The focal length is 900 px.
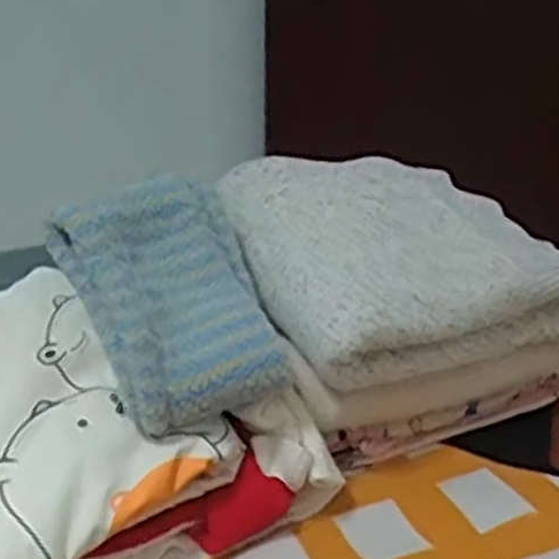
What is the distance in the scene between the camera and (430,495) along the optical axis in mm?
784

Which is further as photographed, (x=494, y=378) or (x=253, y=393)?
(x=494, y=378)

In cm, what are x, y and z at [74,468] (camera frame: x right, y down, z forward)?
(-15.0, 13.8, 66.5)

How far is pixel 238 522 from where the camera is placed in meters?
0.726

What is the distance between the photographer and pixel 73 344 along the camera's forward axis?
2.437 ft

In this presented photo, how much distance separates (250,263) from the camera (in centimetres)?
80.2

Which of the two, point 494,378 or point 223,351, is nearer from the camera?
point 223,351

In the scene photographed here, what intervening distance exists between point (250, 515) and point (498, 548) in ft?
0.677

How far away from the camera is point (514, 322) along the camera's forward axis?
80.5 centimetres

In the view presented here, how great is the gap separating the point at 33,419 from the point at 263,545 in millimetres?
207

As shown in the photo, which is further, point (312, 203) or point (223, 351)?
point (312, 203)

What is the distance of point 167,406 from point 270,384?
0.081m

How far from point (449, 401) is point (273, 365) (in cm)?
21.2

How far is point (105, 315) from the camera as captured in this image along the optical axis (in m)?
0.674

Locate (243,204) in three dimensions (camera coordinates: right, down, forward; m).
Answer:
(-0.034, -0.070, 0.844)

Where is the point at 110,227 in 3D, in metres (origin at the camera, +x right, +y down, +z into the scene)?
(-0.130, -0.041, 0.706)

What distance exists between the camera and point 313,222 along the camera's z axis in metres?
0.806

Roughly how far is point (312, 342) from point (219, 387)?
0.329 feet

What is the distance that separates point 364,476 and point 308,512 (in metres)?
0.071

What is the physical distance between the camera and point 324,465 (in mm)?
737

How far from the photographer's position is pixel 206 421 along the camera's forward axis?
2.285ft
